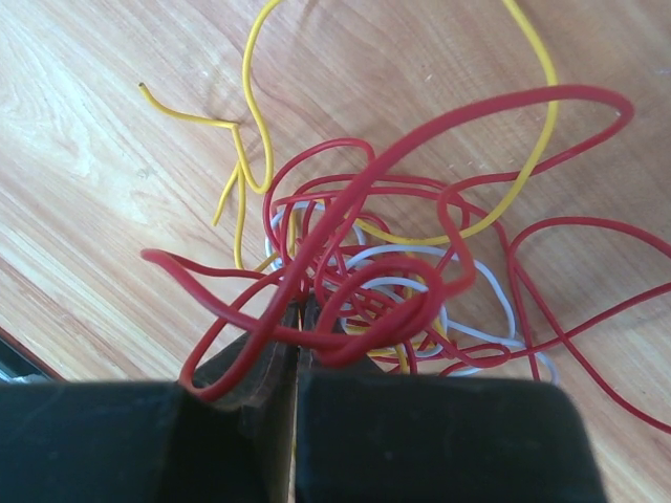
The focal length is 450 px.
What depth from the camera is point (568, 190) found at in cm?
12.0

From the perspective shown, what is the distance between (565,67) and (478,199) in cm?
3.9

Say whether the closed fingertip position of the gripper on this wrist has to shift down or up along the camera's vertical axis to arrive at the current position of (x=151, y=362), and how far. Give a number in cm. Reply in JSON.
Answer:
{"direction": "down", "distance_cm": 4.1}

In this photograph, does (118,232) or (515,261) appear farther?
(118,232)

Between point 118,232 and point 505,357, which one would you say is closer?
point 505,357

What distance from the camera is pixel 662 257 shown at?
121 millimetres

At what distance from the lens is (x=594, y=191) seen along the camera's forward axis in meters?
0.12

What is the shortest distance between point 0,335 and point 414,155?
0.975 ft

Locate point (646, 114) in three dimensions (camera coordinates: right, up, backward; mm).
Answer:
(71, 32, -106)

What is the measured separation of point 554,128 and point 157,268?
0.16 meters

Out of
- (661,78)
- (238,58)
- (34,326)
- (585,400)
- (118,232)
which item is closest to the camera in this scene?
(661,78)

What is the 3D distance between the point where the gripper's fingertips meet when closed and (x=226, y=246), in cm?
4.1

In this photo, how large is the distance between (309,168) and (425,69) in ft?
0.15

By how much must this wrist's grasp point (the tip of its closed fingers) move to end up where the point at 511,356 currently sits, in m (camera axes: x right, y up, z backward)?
(0.070, -0.017, 0.000)

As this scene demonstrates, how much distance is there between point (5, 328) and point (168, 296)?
151 mm

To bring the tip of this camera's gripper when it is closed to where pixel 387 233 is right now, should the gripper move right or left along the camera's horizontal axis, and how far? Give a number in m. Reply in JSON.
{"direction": "right", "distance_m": 0.029}

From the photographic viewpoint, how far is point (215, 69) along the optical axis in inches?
5.26

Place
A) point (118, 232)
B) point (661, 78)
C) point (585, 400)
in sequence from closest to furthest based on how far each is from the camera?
point (661, 78)
point (585, 400)
point (118, 232)

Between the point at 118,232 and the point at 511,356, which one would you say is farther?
the point at 118,232

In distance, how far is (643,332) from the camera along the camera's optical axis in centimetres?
13.4

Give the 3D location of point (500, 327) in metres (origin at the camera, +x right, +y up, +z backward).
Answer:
(0.054, -0.025, -0.149)

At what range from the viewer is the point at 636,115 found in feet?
0.35

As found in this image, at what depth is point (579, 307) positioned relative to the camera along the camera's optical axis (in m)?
0.14

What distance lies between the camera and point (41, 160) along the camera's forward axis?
0.18m

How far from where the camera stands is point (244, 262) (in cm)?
17.2

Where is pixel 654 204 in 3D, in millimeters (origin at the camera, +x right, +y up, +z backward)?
(80, 12, -115)

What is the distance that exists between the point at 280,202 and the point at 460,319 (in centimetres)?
7.1
